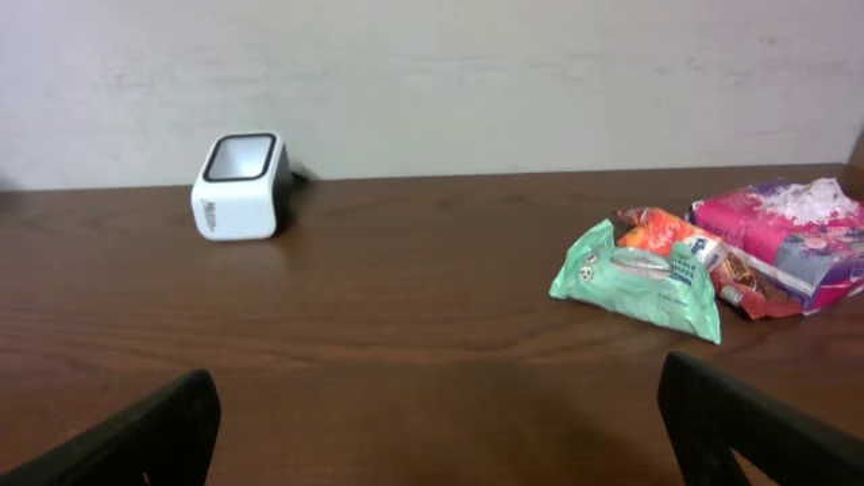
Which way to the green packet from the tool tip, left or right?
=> Right.
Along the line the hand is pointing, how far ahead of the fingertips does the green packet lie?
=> 22.0 cm.
